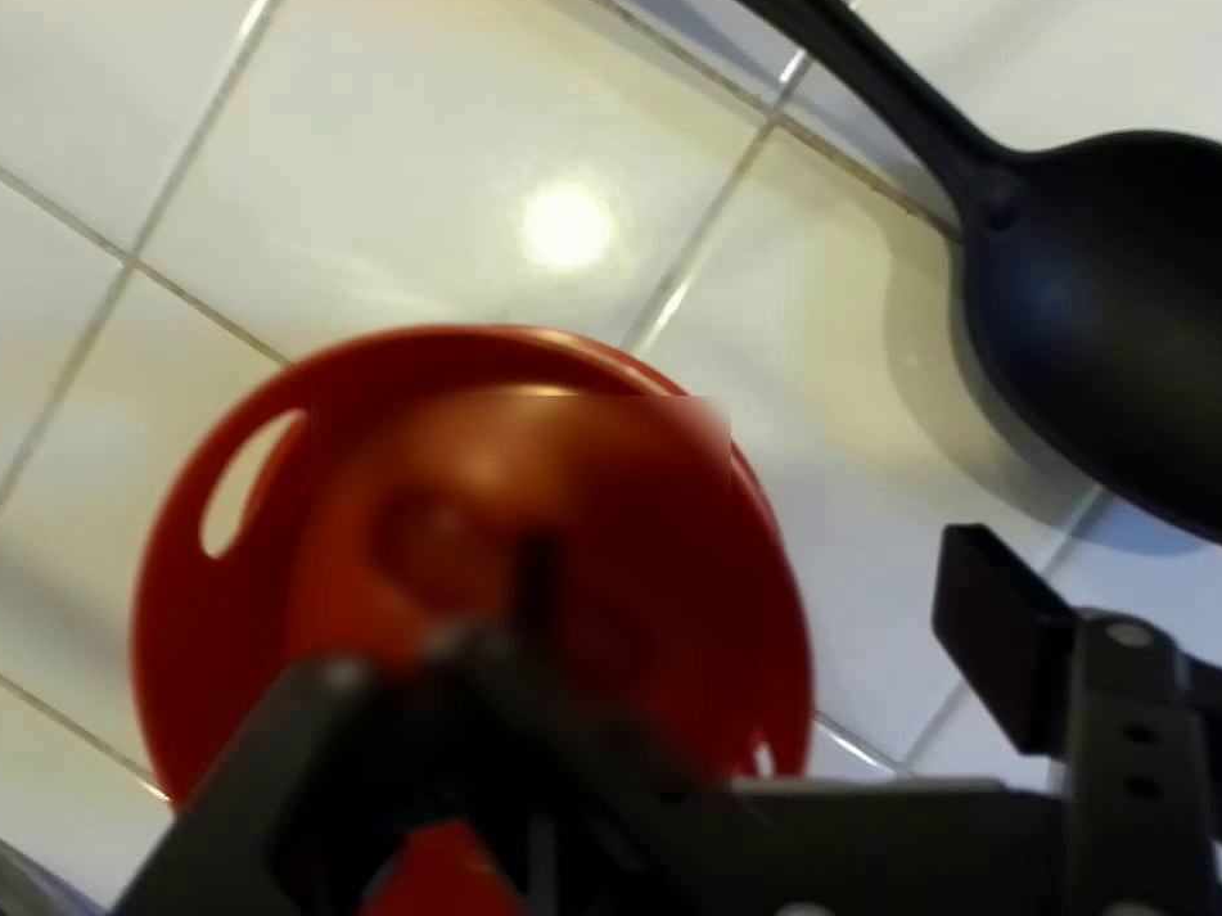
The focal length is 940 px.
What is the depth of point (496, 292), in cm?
22.3
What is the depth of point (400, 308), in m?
0.226
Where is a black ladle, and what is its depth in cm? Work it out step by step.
Pixel: (1180, 297)
Endpoints: (1008, 401), (1128, 132)
Size in pixels = sqrt((1128 - 1008)^2 + (401 - 132)^2) = 295 px
True size ≈ 5.9 cm
Distance = focal length * true size / size in pixels = 940 * 5.9 / 295 = 18.8 cm
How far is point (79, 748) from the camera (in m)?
0.246
